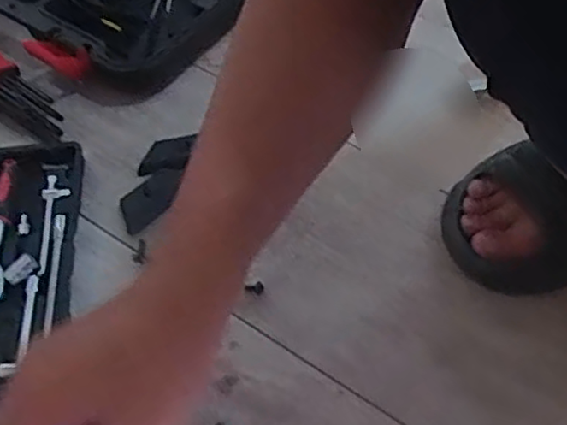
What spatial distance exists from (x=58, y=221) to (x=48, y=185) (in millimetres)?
46

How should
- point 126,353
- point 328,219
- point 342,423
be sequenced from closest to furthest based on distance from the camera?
point 126,353 < point 342,423 < point 328,219

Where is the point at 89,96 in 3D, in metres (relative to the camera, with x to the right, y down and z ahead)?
(-0.180, -0.108, 0.623)

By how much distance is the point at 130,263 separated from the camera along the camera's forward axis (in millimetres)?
540

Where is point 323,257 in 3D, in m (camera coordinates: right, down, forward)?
(0.033, 0.038, 0.560)

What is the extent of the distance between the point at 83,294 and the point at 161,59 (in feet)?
0.792

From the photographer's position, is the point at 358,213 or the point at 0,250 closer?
the point at 0,250

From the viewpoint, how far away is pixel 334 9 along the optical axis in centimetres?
36.5

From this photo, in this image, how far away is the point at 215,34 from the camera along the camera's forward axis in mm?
675

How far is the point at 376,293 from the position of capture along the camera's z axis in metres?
0.539

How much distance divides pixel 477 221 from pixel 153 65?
1.072 feet

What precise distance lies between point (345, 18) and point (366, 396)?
0.265m

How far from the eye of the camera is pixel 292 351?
504 millimetres

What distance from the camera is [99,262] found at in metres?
0.542

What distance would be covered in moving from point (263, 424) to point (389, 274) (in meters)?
0.160

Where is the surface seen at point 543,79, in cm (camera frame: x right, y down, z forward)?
(15.3, -7.8, 39.5)

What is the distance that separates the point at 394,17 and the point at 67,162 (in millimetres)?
328

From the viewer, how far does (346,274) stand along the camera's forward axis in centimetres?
55.1

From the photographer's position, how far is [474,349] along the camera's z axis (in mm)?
501

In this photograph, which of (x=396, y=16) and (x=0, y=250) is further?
(x=0, y=250)

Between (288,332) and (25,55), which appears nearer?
(288,332)

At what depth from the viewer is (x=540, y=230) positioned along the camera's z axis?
1.734 feet

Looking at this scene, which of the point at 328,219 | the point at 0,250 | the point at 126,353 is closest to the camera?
the point at 126,353
